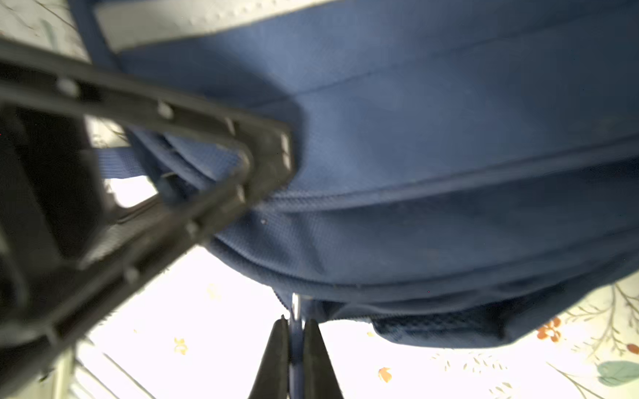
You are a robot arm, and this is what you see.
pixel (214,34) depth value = 6 centimetres.
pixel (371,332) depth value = 20 centimetres.
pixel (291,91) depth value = 7 centimetres.
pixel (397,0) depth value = 6 centimetres.
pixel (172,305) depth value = 22 centimetres.
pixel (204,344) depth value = 22 centimetres.
